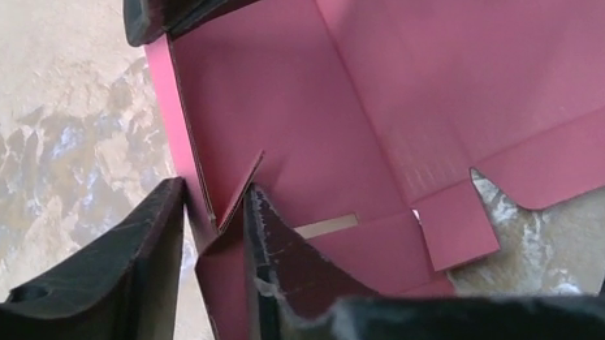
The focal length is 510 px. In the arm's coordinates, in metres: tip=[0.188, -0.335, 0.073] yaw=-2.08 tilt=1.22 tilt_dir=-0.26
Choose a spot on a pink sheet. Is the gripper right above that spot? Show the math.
Pink sheet: pixel (480, 42)
Going straight down, the gripper lands at: (213, 192)
Error right in the image ≈ 0.069 m
Error up in the image ≈ 0.052 m
Image right, in the arm's axes = (cos(yaw), sin(yaw)) = (cos(-2.08), sin(-2.08)) = (-0.487, -0.873)
Image up, in the arm's axes = (-sin(yaw), cos(yaw)) = (0.873, -0.487)
Move = error right · image right + error up · image up = 0.069 · (-0.487, -0.873) + 0.052 · (0.873, -0.487) = (0.012, -0.086) m
New position = tip + move = (0.188, -0.335) + (0.012, -0.086) = (0.200, -0.421) m
Distance to move = √(0.012² + (-0.086)²) = 0.087 m
Lined up (within 0.02 m)? 0.087 ≥ 0.02, so no
